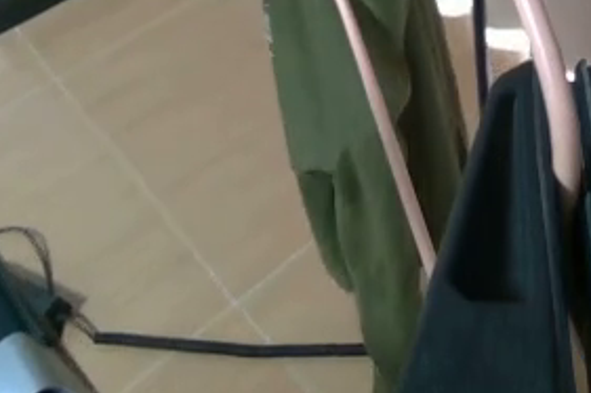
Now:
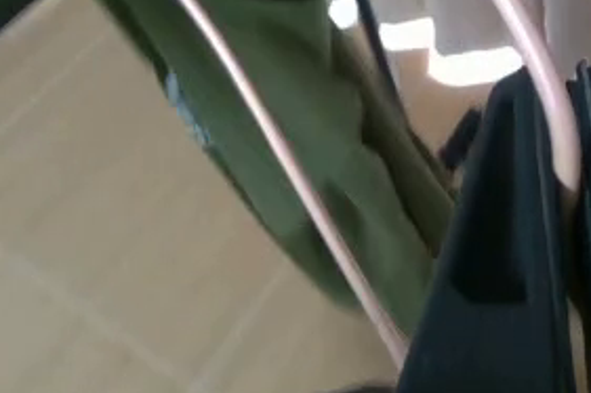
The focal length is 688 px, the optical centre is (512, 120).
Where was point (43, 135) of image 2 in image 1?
[166, 49]
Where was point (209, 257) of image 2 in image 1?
[279, 192]
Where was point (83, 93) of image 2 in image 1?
[209, 22]
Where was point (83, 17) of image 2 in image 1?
out of view
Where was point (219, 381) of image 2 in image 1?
[259, 304]
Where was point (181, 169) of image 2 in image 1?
[275, 109]
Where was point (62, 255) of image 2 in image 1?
[154, 157]
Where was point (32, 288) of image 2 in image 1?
[122, 179]
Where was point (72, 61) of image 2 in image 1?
out of view
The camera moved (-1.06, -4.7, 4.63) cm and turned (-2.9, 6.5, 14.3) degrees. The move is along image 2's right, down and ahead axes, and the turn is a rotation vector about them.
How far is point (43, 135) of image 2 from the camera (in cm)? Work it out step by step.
Match in image 1: (166, 49)
Lens distortion: too large to triangulate
Depth by eye ≈ 146.2 cm
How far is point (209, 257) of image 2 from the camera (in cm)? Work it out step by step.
Match in image 1: (279, 192)
Lens distortion: small
With the camera's turn undone = (279, 192) rotated by (2.9, -6.5, -14.3) degrees = (213, 227)
Disparity in y = 227 − 257 = -30 px
Pixels from centre = 227 − 120 = 107 px
Depth = (focal length × move down − pixels from centre × move ahead) / disparity = (688 × (-4.7) − 107 × 4.63) / (-30) = (-3233.6 − 495.41) / (-30) = -3729.01 / (-30) = 124.3 cm
